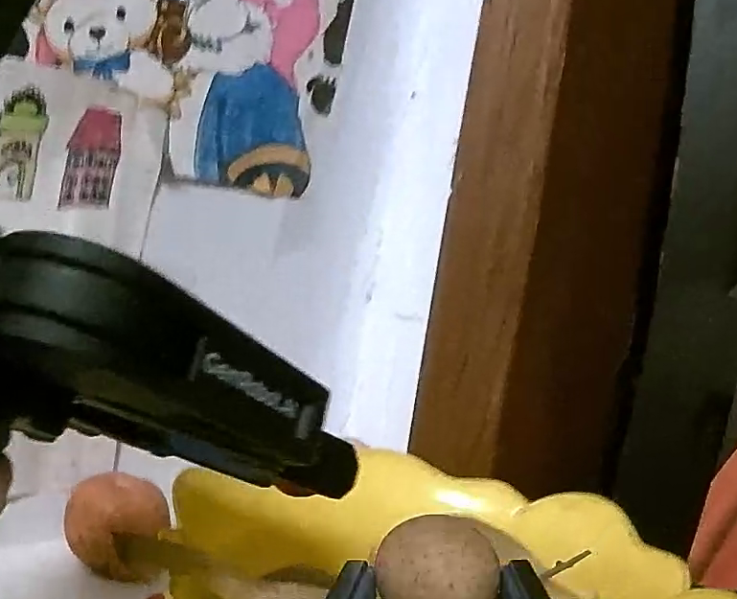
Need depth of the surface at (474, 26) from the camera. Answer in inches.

22.2 inches.

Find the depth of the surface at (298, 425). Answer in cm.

14.8 centimeters.

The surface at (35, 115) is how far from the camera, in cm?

38.0 centimeters.

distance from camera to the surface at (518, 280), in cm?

52.2 centimeters.

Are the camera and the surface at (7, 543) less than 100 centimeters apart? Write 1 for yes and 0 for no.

1

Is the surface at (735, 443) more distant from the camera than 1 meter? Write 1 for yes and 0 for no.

0

